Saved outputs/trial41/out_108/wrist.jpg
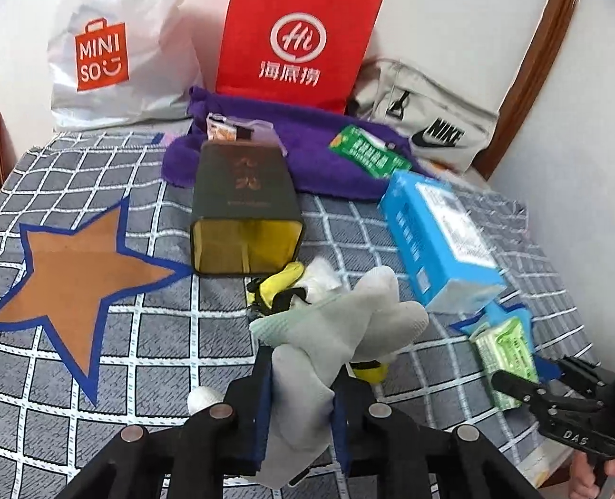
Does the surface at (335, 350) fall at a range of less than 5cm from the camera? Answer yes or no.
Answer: No.
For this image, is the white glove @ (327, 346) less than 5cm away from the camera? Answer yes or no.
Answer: No.
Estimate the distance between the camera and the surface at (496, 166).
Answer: 70.8cm.
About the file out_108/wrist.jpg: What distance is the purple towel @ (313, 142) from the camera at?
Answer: 43.3cm.
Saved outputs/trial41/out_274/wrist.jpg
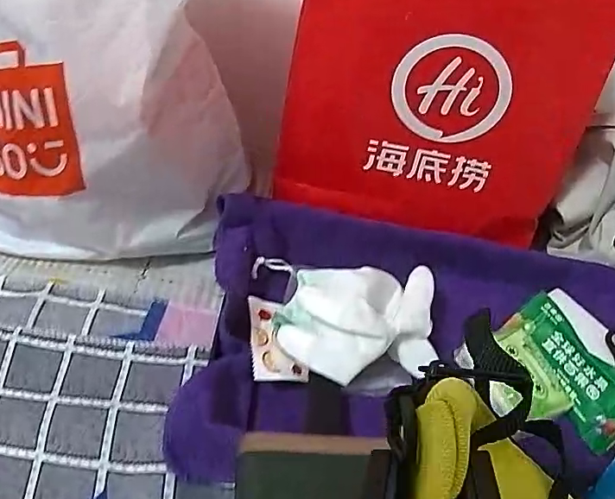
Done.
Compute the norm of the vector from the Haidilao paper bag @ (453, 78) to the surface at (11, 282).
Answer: 35.1cm.
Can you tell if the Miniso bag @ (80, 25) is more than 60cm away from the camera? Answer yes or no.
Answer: No.
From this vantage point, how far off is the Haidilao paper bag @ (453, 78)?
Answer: 35.1cm.
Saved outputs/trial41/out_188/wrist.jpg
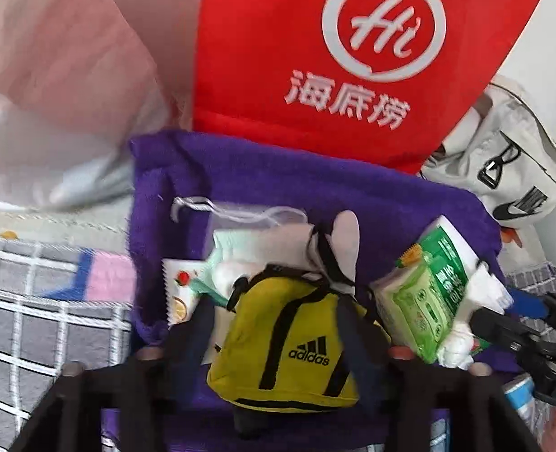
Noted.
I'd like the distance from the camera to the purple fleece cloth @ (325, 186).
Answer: 23.5cm.
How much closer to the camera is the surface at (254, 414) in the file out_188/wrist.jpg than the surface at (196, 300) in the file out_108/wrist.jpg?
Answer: 7.6cm.
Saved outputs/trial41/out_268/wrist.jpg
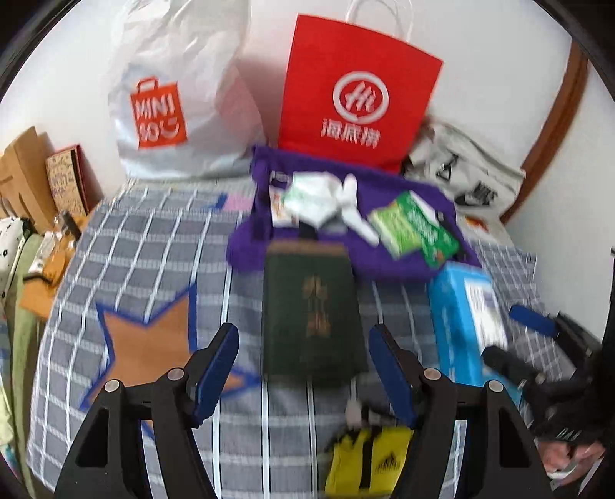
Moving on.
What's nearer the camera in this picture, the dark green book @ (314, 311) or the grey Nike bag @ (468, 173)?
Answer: The dark green book.
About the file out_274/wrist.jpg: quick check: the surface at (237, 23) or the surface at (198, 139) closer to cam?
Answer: The surface at (198, 139).
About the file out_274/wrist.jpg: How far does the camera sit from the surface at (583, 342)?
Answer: 34.6cm.
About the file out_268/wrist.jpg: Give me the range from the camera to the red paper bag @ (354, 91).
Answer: 27.2cm.
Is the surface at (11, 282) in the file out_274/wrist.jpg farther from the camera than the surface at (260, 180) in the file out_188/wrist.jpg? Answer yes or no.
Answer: Yes.
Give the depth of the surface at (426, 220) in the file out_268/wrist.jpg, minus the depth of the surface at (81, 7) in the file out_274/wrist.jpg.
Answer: 7.6cm.
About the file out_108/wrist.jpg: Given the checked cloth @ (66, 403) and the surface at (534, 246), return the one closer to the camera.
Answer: The checked cloth @ (66, 403).
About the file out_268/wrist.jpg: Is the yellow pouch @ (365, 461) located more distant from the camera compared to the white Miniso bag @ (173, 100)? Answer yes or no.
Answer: No.
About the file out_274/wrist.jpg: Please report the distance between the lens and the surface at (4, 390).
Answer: 29.4cm.
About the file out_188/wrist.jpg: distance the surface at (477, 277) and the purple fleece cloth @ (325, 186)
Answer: 15.2cm.
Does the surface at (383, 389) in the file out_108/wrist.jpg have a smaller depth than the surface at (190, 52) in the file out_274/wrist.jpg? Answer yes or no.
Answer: Yes.
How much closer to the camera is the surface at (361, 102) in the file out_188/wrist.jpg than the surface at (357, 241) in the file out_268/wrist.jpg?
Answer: 12.6cm.
